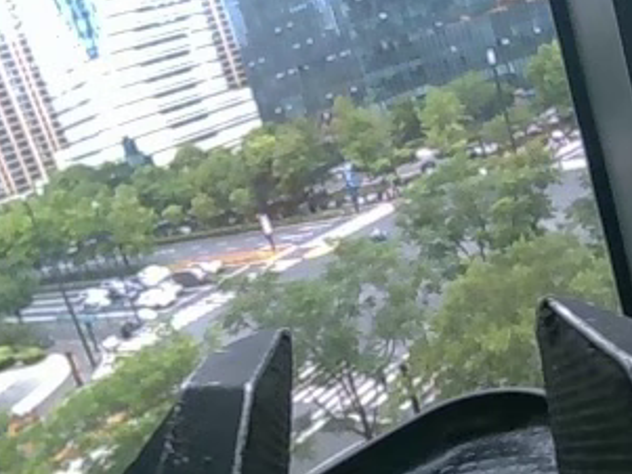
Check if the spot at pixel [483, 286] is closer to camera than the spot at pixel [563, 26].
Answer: No.
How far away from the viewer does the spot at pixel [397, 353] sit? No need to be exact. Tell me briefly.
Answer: Close to 102 cm.
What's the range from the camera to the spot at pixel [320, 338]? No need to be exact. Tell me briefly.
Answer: 103 cm.
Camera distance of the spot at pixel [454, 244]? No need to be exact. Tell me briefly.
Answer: The camera is 99 cm from the spot at pixel [454, 244].
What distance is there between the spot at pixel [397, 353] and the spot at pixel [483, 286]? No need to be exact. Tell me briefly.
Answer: ~14 cm
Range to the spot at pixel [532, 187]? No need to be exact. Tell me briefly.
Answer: 97 cm.
